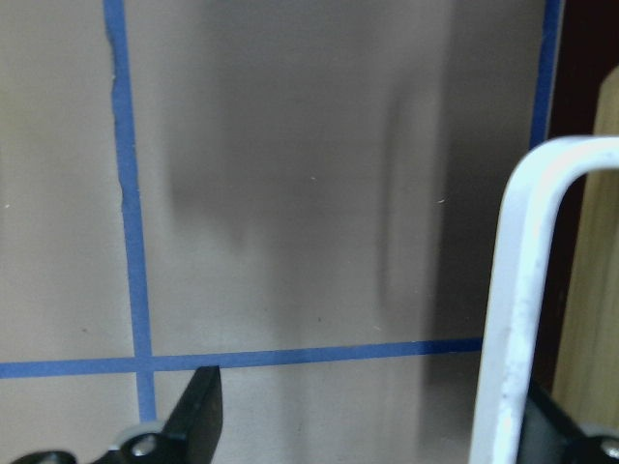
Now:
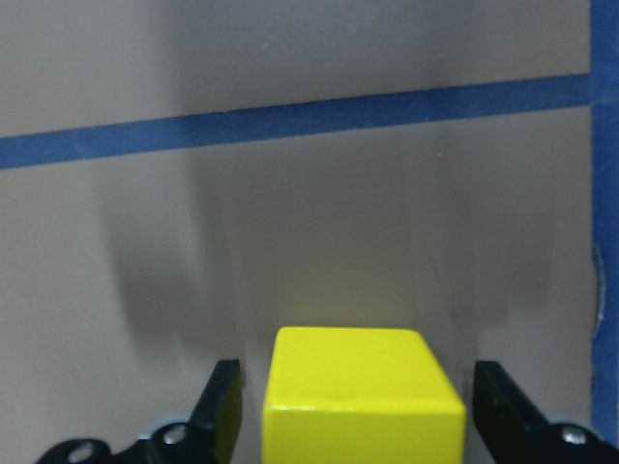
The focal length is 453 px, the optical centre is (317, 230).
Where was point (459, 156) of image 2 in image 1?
out of view
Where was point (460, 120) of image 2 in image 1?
out of view
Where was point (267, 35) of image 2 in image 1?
out of view
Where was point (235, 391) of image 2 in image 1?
on the gripper
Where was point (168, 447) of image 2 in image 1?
on the gripper
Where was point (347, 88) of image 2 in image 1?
out of view
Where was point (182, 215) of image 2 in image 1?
out of view
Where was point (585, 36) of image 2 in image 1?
out of view
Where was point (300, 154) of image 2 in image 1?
out of view
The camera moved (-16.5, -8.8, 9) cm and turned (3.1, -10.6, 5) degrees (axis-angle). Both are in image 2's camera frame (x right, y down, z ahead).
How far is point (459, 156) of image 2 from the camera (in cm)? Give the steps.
In image 1: out of view, so can't triangulate
Estimated depth: about 15.3 cm
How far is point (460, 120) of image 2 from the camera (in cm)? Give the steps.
In image 1: out of view, so can't triangulate
Estimated depth: about 15.0 cm
